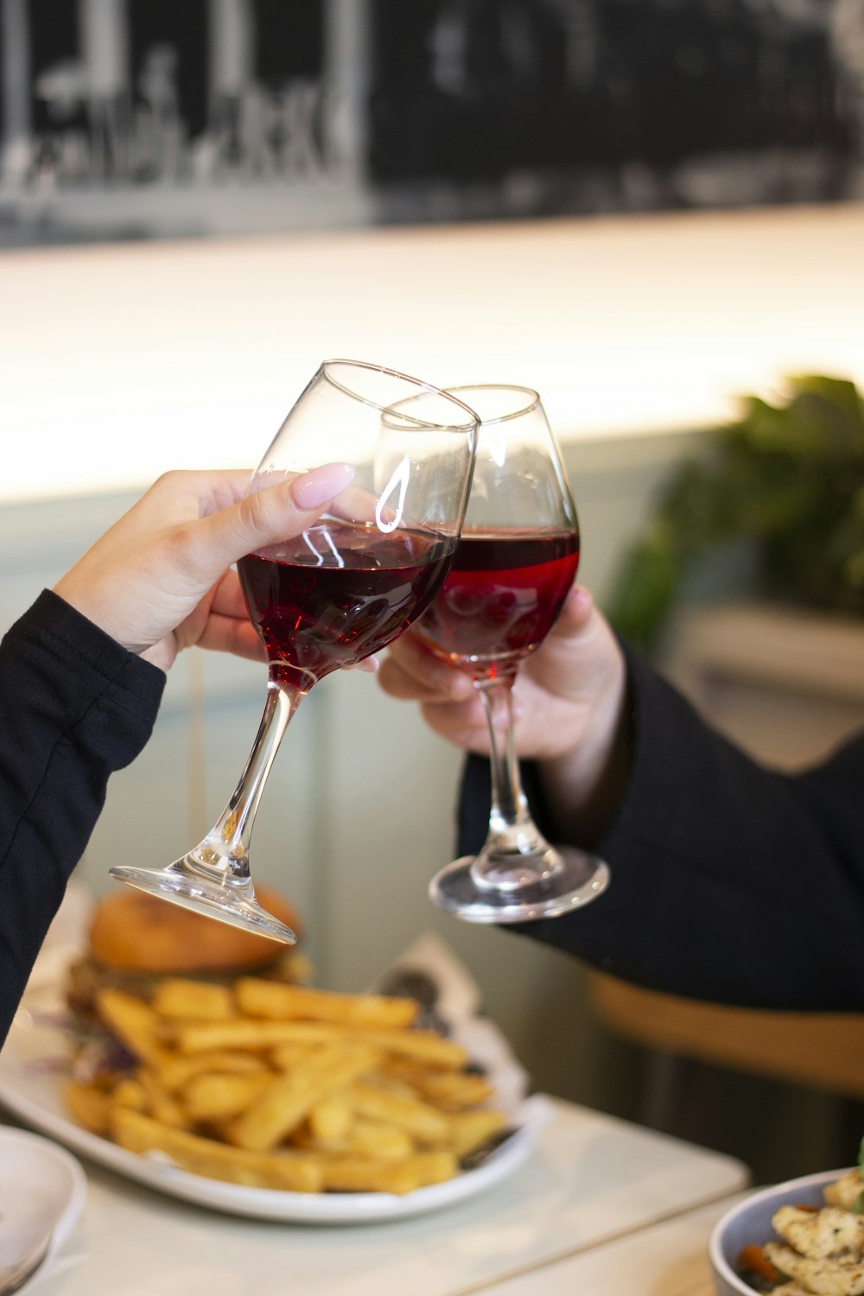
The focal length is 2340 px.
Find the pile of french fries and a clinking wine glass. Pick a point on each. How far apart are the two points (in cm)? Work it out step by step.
Pile of french fries: pixel (288, 1086), depth ≈ 92.6 cm
Clinking wine glass: pixel (333, 583), depth ≈ 72.2 cm
Gap across the image ≈ 19.5 cm
Depth gap = 92.6 − 72.2 = 20.4 cm
Straight-line distance = √(gap across the image² + depth gap²) = √(19.5² + 20.4²) = 28.2 cm
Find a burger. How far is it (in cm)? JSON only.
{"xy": [165, 953], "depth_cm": 118.4}
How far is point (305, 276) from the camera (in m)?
1.584
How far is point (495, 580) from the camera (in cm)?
79.3
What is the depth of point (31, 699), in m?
0.720
